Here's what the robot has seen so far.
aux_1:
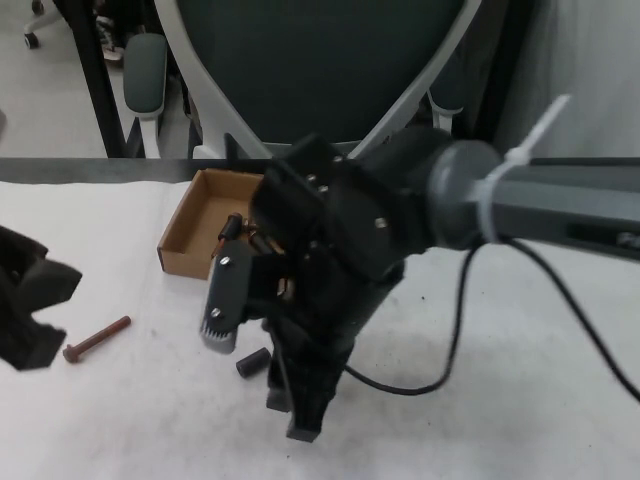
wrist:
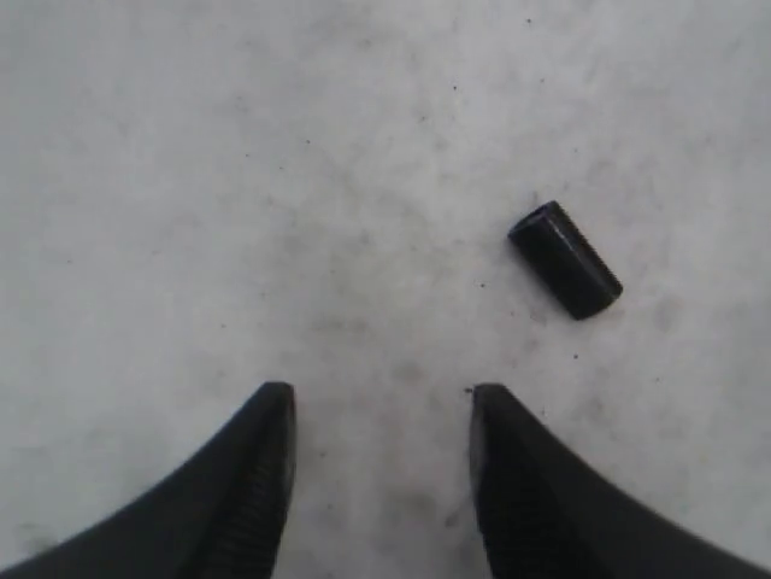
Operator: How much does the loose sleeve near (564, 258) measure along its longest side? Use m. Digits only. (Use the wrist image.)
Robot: 0.04
